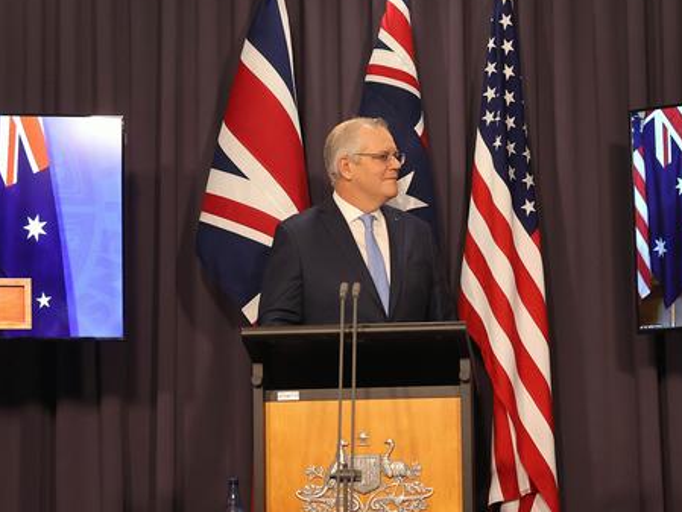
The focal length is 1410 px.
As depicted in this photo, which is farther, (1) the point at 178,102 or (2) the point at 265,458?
(1) the point at 178,102

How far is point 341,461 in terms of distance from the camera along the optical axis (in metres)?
4.15

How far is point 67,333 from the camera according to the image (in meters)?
5.57

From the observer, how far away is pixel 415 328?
416 cm

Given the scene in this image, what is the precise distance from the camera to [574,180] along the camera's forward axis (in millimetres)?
6177

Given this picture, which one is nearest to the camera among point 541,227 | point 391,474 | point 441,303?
point 391,474

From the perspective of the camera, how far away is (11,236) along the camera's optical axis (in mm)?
5596

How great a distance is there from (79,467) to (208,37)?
1.99 m

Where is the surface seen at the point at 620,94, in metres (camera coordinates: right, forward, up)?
(1.24, 6.21, 0.71)

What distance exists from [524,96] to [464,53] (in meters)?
0.34

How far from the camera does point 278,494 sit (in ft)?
13.9

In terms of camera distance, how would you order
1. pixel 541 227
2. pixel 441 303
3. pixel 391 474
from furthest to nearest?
pixel 541 227
pixel 441 303
pixel 391 474

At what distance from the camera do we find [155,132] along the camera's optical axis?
633 centimetres

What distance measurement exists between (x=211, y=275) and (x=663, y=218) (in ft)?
6.22

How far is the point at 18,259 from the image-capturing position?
5584 millimetres

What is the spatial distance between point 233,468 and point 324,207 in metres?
1.58

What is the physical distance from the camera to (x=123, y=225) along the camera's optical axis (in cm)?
564

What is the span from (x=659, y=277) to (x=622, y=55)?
1.16 meters

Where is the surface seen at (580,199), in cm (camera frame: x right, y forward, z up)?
(106, 618, 25)

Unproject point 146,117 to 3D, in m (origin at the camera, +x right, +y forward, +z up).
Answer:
(-0.87, 6.32, 0.62)

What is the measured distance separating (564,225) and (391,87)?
0.97m

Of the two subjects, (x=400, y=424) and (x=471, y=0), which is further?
(x=471, y=0)
